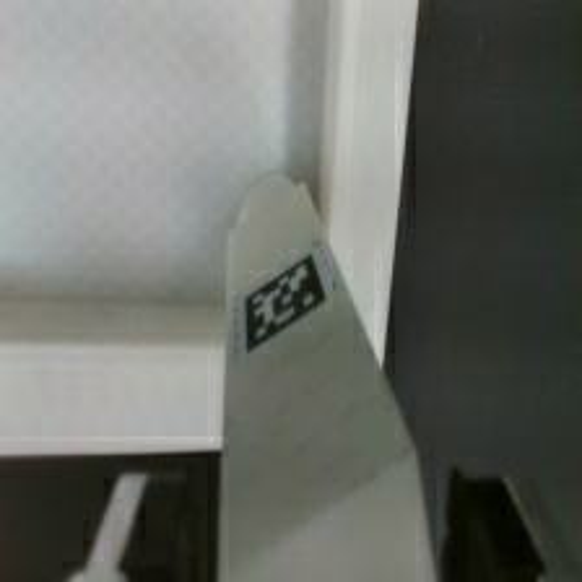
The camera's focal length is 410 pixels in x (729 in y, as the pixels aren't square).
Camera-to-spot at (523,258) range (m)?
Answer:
Approx. 0.212 m.
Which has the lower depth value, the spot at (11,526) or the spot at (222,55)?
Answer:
The spot at (222,55).
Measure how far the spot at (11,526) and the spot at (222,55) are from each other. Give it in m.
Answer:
Approx. 0.162 m.
